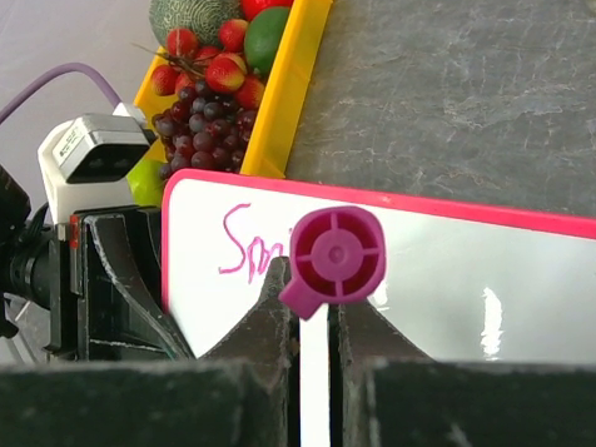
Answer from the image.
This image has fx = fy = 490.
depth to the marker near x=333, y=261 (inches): 3.8
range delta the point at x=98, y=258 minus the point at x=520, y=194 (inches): -1.8
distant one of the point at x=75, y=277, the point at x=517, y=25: point at x=517, y=25
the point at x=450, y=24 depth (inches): 18.3
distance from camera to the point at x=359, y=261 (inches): 3.7
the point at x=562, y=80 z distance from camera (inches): 14.4
